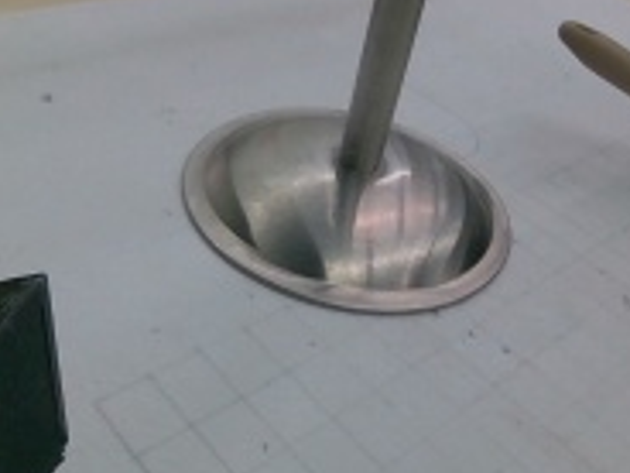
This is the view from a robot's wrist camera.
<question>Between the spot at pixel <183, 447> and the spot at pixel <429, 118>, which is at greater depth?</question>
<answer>the spot at pixel <429, 118></answer>
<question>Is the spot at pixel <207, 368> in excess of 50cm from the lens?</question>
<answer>no</answer>
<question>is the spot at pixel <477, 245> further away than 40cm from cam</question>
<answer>no</answer>
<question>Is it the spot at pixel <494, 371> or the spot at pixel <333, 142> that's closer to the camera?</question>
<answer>the spot at pixel <494, 371></answer>
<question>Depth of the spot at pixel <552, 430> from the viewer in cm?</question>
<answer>25.5cm</answer>
